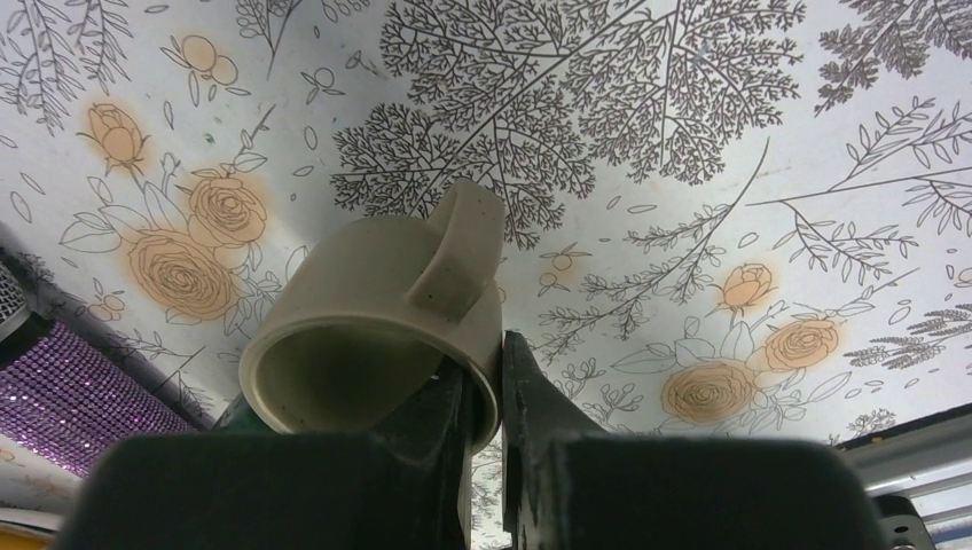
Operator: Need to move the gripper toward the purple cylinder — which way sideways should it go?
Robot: left
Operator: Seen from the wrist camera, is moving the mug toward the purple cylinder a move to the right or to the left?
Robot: left
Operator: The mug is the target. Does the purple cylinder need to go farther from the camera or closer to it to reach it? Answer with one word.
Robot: closer
